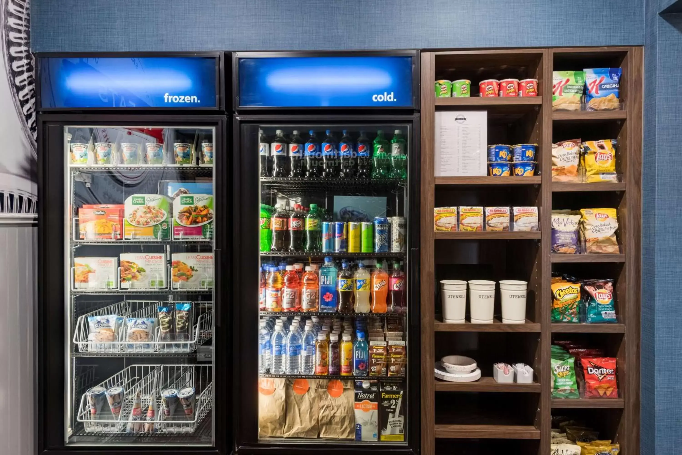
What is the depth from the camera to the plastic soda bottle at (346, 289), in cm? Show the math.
Edges: (345, 259), (345, 313)
Real size across the view ≈ 29.5 cm
Apparent size = 313 - 259 = 54 px
Focal length ≈ 390 px
Distance from the camera = focal length * real size / apparent size = 390 * 29.5 / 54 = 213.1 cm
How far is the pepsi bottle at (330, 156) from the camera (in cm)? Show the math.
Edges: (329, 129), (329, 177)
Real size across the view ≈ 26.4 cm
Apparent size = 177 - 129 = 48 px
Distance from the camera = focal length * real size / apparent size = 390 * 26.4 / 48 = 214.5 cm
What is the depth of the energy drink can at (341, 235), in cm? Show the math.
Edges: (340, 221), (340, 252)
Real size across the view ≈ 16.7 cm
Apparent size = 252 - 221 = 31 px
Distance from the camera = focal length * real size / apparent size = 390 * 16.7 / 31 = 210.1 cm
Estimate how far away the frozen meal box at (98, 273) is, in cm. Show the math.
Edges: (73, 273), (118, 273)
Real size across the view ≈ 24.0 cm
Apparent size = 118 - 73 = 45 px
Distance from the camera = focal length * real size / apparent size = 390 * 24.0 / 45 = 208.0 cm
